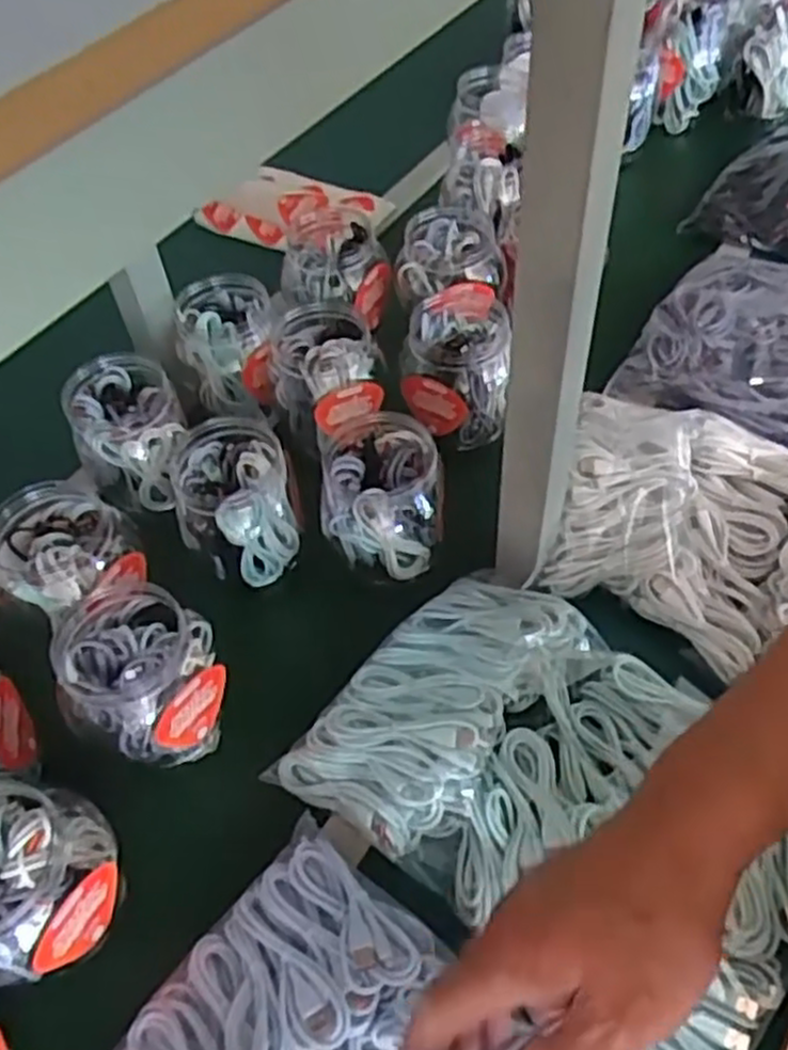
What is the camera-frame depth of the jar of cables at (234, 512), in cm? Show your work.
Edges: (247, 417), (248, 586)
Real size across the line of sight ≈ 15.0 cm
Apparent size = √((248 − 247)² + (586 − 417)²) = 169 px
Focal length ≈ 810 px
Distance from the camera = focal length × real size / apparent size = 810 × 15.0 / 169 = 71.9 cm
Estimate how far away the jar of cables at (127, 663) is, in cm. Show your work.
Edges: (146, 581), (146, 764)
Real size across the line of sight ≈ 14.0 cm
Apparent size = 764 − 581 = 183 px
Distance from the camera = focal length × real size / apparent size = 810 × 14.0 / 183 = 62.0 cm
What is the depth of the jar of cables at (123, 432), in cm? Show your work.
Edges: (131, 353), (131, 510)
Real size across the line of sight ≈ 14.9 cm
Apparent size = 510 − 353 = 157 px
Distance from the camera = focal length × real size / apparent size = 810 × 14.9 / 157 = 76.9 cm
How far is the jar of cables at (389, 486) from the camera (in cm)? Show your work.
Edges: (394, 411), (394, 580)
Real size across the line of sight ≈ 14.7 cm
Apparent size = 580 − 411 = 169 px
Distance from the camera = focal length × real size / apparent size = 810 × 14.7 / 169 = 70.5 cm
